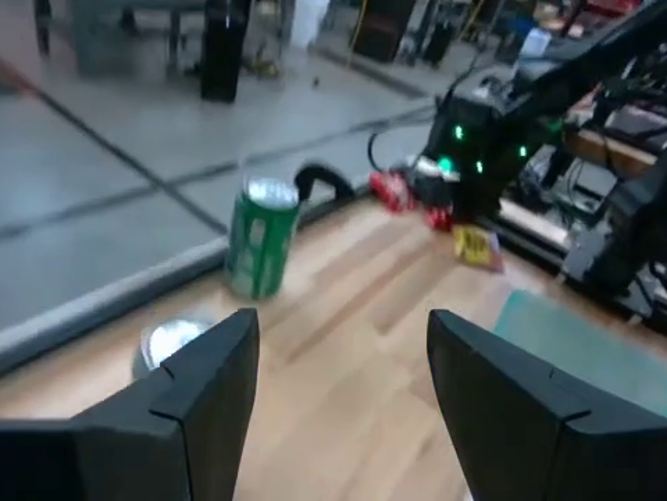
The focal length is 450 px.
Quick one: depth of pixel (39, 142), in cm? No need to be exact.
Around 224 cm.
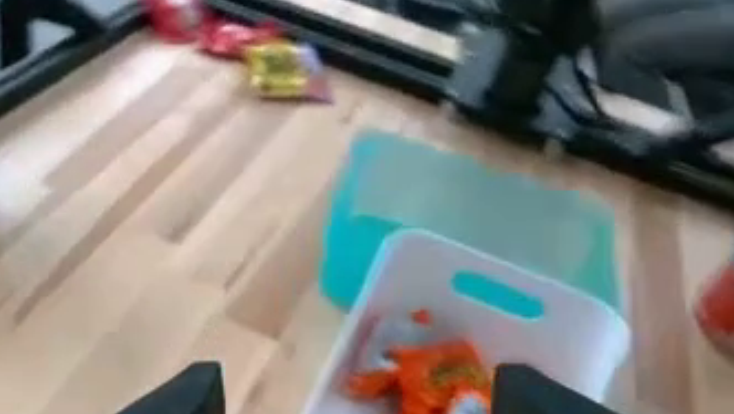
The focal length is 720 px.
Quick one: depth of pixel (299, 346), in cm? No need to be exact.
Around 43 cm.
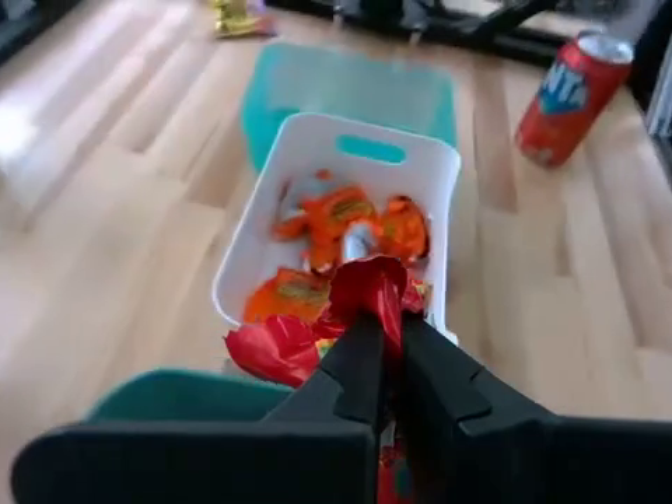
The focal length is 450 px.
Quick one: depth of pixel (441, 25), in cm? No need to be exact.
Around 61 cm.
